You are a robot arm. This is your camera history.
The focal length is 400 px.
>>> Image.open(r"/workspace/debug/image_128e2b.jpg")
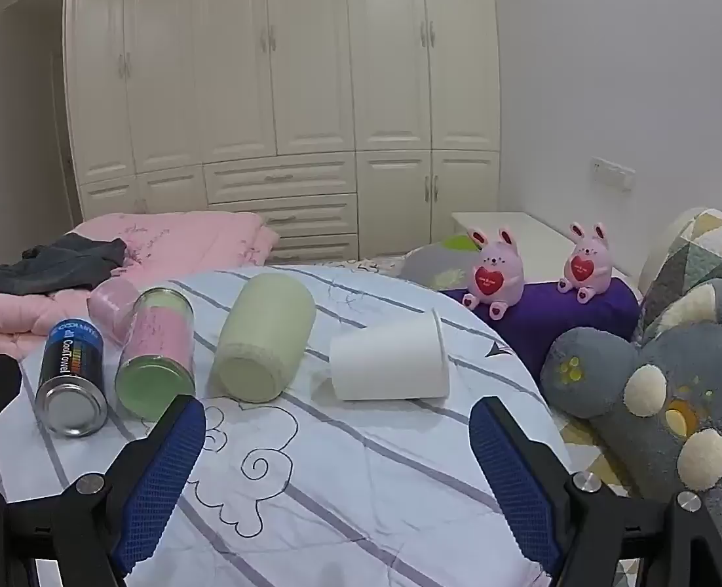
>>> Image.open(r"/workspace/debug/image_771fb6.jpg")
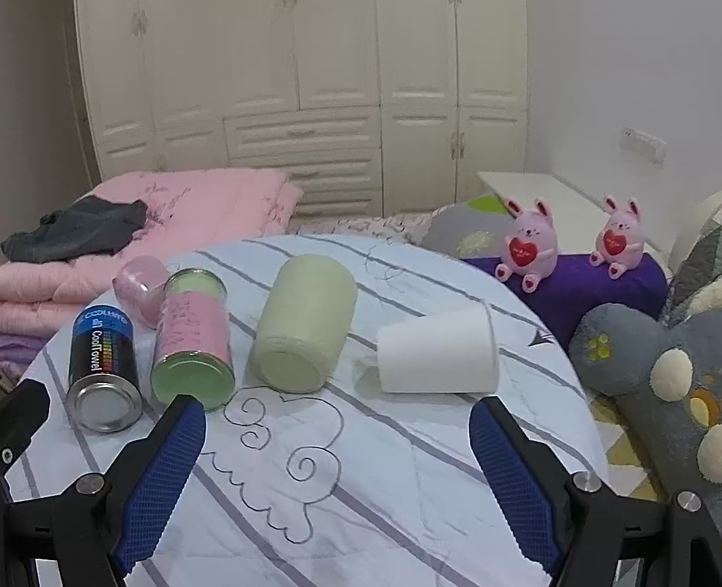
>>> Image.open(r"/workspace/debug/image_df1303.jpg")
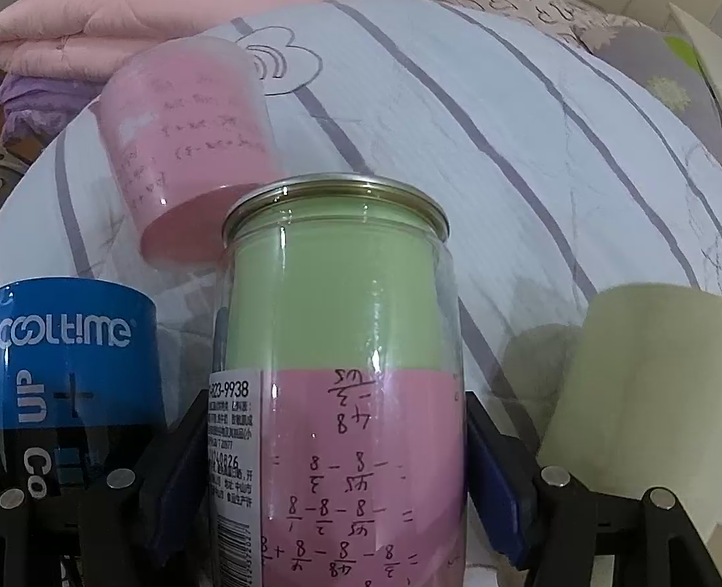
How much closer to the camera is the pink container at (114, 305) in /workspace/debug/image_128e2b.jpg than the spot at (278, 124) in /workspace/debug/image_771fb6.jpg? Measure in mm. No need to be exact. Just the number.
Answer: 1486
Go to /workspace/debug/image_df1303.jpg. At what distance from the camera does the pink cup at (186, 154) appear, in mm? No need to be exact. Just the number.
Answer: 107
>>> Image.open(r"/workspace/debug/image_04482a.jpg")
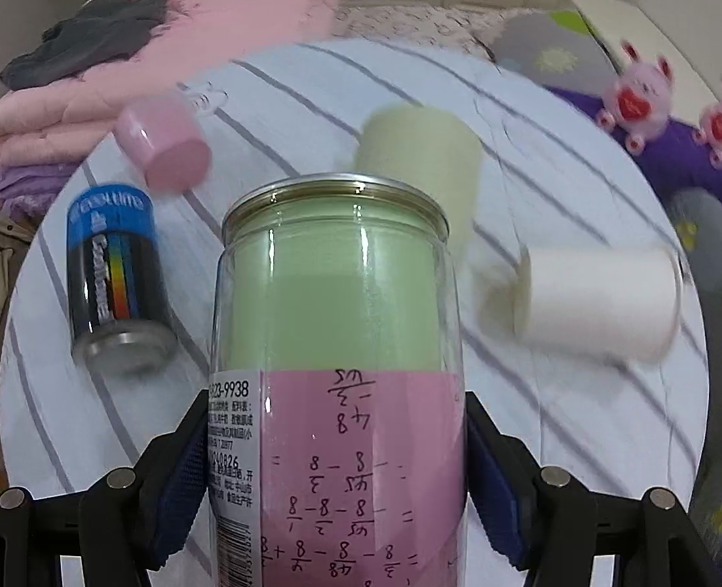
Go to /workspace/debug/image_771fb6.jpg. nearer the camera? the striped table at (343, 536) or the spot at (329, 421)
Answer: striped table at (343, 536)
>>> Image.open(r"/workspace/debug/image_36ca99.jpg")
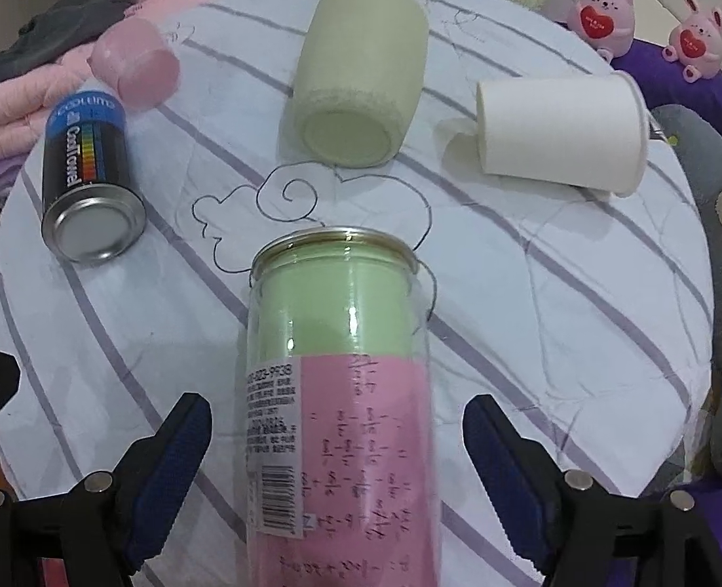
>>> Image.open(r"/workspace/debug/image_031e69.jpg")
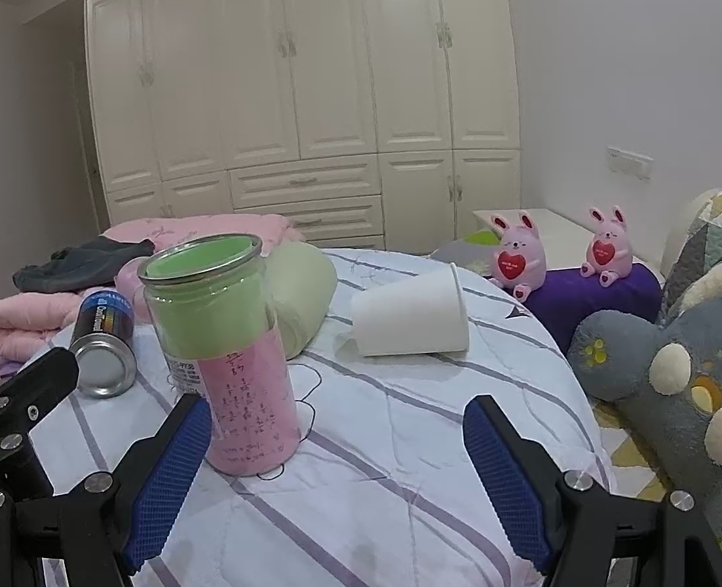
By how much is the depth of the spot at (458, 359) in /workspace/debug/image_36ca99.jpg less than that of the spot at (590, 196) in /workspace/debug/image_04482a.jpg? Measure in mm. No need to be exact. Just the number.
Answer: 93
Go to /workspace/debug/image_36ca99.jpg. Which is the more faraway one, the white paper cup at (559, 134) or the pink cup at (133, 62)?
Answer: pink cup
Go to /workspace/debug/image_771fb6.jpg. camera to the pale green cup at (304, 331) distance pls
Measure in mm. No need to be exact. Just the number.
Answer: 298
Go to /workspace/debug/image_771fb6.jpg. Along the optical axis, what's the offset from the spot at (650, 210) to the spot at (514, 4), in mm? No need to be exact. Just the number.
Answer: 517
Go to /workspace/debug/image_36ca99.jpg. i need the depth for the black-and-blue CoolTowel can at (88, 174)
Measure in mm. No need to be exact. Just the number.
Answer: 171
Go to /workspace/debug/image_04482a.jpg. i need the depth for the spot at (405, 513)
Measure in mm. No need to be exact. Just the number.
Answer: 75
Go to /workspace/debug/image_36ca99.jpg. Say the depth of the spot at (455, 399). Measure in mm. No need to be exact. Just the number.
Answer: 169
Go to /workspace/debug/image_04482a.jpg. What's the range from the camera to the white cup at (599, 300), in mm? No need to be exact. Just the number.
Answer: 176
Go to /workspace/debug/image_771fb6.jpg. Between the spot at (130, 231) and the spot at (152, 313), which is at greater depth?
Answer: spot at (130, 231)
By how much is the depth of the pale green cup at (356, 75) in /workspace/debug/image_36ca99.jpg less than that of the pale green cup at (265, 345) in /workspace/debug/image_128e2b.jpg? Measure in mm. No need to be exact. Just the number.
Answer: 125
